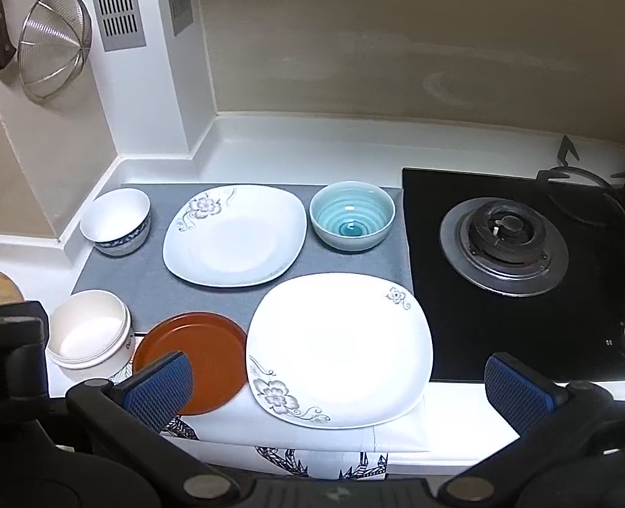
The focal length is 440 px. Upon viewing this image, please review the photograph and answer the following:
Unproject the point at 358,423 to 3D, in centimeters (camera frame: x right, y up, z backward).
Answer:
(4.7, -18.2, -46.4)

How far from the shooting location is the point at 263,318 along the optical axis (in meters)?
0.55

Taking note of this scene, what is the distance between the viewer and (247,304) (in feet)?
1.91

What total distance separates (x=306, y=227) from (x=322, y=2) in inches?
14.84

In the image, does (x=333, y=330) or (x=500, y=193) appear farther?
(x=500, y=193)

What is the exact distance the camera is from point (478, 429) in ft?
1.48

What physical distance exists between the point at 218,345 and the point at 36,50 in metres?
0.45

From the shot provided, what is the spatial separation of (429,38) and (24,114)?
2.091 ft

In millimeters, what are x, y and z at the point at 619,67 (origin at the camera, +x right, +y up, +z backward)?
(553, 343, -635)

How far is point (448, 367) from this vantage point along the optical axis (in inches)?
20.04

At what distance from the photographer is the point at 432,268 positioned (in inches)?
24.15

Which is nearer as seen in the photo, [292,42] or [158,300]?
[158,300]

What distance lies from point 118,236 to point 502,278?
0.55 m

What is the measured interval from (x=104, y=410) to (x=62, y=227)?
65.2 cm

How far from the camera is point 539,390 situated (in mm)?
95

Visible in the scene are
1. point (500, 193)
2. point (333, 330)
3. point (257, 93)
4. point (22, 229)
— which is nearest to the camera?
point (333, 330)

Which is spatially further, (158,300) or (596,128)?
(596,128)

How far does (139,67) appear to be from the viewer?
0.64 m

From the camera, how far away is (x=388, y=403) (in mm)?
479

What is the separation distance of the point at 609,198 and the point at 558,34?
30.4cm

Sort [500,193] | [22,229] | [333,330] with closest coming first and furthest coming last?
[333,330] → [22,229] → [500,193]

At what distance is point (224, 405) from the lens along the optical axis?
0.48m

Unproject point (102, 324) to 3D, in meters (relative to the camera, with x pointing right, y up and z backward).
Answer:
(-0.279, -0.094, -0.553)
